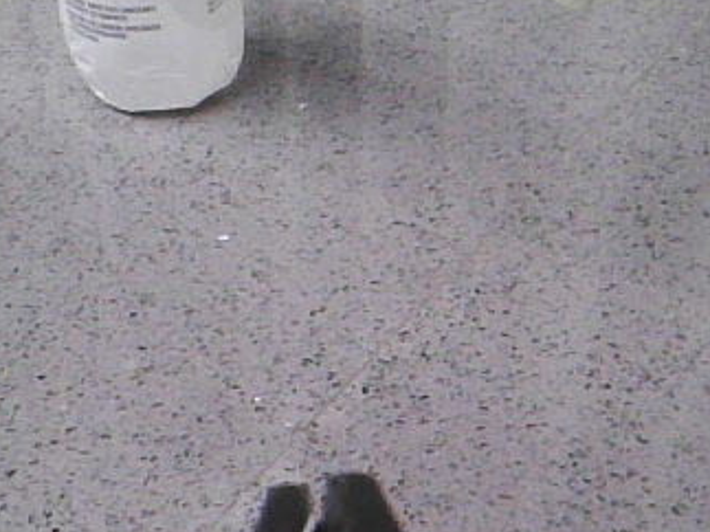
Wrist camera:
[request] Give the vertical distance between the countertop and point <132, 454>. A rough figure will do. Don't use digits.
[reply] zero centimetres
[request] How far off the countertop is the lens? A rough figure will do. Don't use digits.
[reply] twenty-five centimetres
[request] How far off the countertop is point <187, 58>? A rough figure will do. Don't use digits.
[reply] three centimetres
